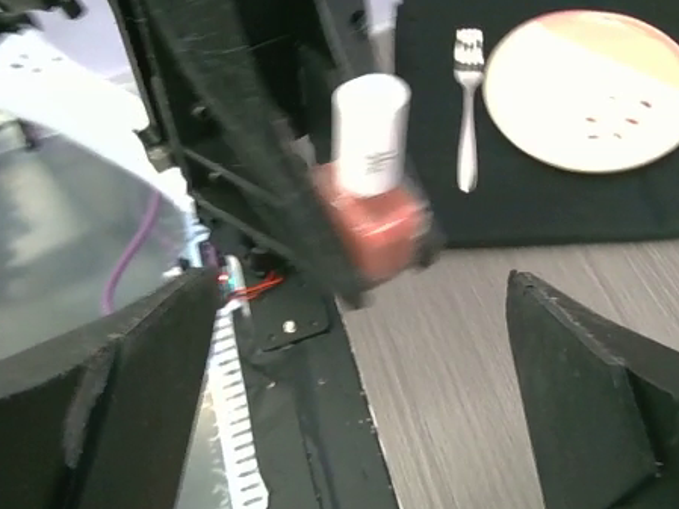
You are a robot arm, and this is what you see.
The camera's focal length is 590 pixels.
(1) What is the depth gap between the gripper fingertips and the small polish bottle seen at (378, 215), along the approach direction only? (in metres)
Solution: 0.026 metres along the approach axis.
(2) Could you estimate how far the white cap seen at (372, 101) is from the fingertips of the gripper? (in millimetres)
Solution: 45 millimetres away.
